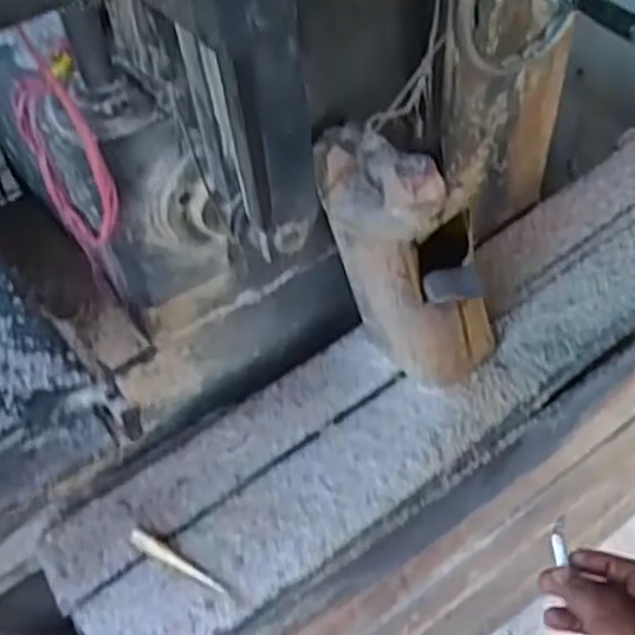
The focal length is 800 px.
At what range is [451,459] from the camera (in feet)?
3.01

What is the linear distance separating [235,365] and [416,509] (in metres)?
0.35

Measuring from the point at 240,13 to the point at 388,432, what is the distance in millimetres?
539

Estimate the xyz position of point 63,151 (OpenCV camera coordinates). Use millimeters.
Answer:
(-240, -156, 811)

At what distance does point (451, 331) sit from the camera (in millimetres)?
929

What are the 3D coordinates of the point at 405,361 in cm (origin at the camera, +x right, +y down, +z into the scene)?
(11.0, 5.5, 99.7)

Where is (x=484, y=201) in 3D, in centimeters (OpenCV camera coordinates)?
(23.3, -16.0, 111.4)

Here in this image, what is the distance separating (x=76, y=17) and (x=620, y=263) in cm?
71.6

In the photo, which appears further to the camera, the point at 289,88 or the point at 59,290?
the point at 59,290

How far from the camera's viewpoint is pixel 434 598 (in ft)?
3.68

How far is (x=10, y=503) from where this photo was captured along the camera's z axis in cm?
74.4

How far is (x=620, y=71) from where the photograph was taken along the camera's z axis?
1.54 meters

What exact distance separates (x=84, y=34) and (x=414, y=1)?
1.279ft

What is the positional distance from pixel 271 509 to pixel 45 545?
0.29 meters

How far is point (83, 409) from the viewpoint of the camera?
782mm

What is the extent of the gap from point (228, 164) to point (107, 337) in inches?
14.53

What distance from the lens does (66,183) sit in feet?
2.81

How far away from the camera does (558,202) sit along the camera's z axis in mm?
1192

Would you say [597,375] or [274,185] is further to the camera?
[597,375]

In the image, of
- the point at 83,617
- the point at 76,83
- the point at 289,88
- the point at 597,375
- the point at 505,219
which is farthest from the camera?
the point at 505,219

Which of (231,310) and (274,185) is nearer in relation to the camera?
(274,185)

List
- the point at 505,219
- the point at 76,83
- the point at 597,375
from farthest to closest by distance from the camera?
1. the point at 505,219
2. the point at 597,375
3. the point at 76,83

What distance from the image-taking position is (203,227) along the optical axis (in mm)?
865
